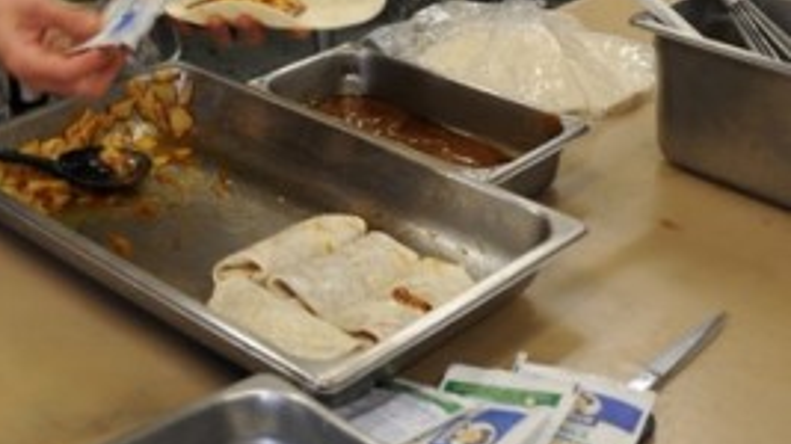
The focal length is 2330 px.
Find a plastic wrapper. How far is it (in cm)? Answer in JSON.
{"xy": [525, 54], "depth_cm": 246.7}
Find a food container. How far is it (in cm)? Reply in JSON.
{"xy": [265, 199], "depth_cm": 223.8}
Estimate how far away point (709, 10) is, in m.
2.407
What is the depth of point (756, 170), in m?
2.221
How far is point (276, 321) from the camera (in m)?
1.989
